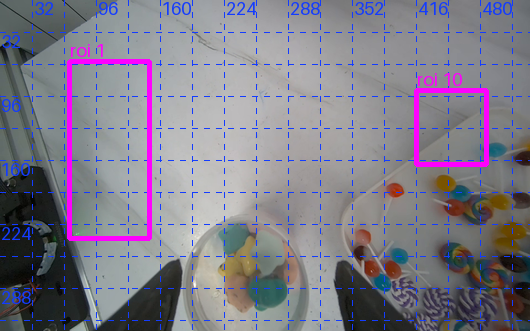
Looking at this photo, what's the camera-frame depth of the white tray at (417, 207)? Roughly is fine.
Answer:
8 inches
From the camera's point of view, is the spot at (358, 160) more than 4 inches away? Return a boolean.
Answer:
true
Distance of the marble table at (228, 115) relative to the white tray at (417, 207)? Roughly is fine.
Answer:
9 inches
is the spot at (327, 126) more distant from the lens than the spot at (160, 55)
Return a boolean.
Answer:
false
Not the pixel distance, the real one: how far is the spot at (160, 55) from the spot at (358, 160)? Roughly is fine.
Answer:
11 inches
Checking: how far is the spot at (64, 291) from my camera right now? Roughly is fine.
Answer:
9 inches
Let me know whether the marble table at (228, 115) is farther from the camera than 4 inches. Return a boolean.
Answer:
true
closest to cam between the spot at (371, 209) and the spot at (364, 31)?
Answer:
the spot at (371, 209)
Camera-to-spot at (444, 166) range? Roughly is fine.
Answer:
8 inches
